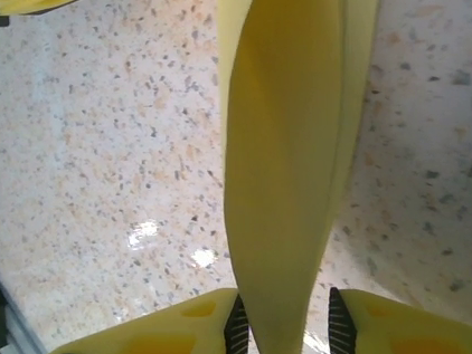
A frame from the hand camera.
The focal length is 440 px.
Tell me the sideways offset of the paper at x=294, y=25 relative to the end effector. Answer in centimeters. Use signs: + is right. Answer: 0.1
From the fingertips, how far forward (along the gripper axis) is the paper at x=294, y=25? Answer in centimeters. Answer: 2.1
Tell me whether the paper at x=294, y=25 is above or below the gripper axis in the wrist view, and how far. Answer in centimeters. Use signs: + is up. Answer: 5.5
